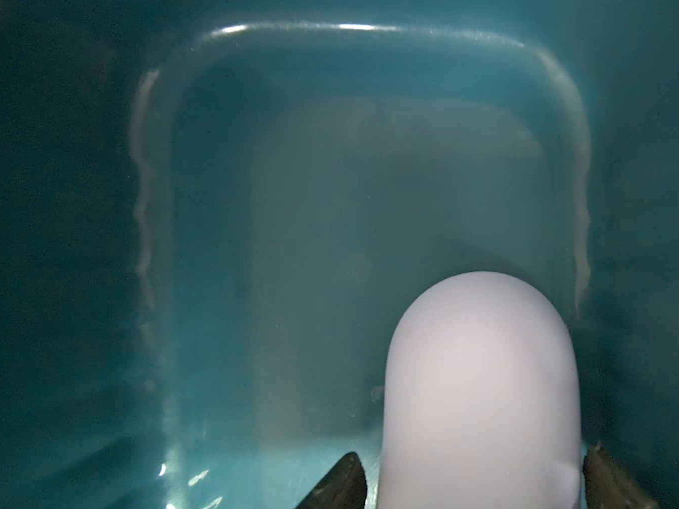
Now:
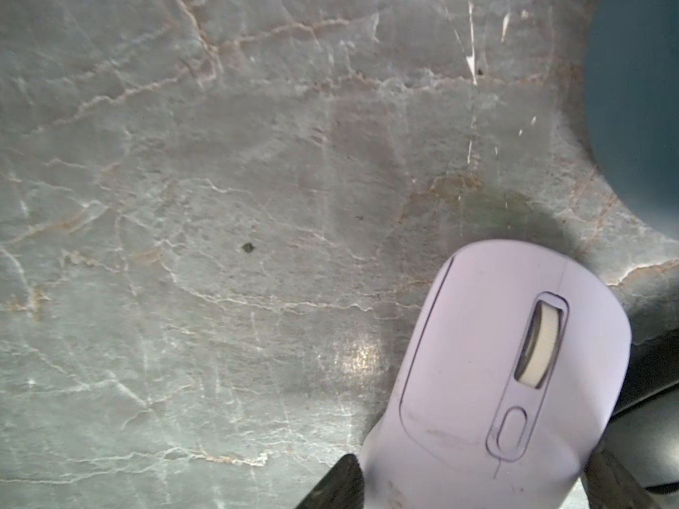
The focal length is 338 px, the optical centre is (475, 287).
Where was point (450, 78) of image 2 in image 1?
out of view
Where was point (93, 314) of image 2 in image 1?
out of view
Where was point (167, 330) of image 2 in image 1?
out of view
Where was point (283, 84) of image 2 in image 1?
out of view
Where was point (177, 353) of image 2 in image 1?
out of view
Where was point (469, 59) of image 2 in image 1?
out of view
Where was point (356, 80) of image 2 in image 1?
out of view
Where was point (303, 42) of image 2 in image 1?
out of view
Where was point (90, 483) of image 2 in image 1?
out of view
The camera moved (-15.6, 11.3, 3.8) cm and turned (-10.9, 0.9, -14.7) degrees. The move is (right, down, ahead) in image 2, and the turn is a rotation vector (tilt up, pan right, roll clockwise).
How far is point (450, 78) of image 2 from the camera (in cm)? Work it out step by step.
Match in image 1: out of view, so can't triangulate
Estimated depth ≈ 9.0 cm
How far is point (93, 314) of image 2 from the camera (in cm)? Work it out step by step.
Match in image 1: out of view, so can't triangulate
Estimated depth ≈ 10.3 cm
